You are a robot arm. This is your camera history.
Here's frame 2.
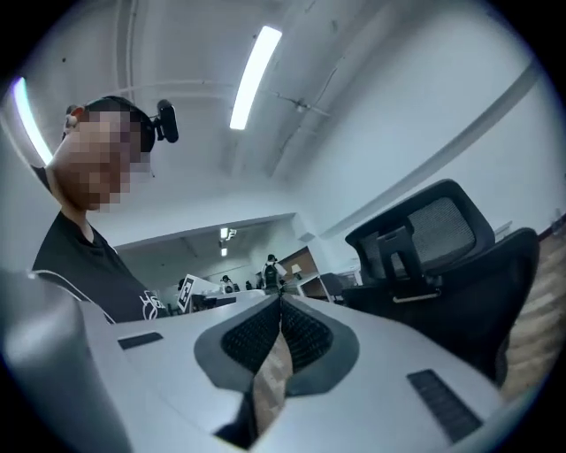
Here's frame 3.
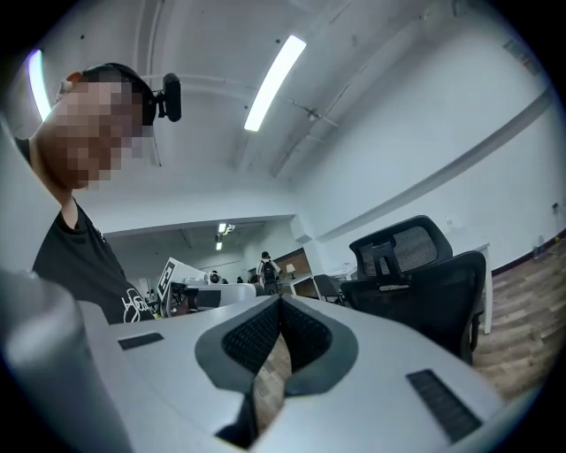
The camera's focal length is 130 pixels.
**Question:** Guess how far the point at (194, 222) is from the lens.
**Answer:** 1.89 meters.

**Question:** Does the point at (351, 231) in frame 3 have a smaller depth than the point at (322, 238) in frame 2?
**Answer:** Yes.

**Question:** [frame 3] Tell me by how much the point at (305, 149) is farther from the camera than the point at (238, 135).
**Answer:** 0.41 meters.

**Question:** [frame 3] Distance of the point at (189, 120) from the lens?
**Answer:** 1.46 meters.

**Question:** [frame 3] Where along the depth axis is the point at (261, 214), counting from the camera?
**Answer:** 2.51 meters.

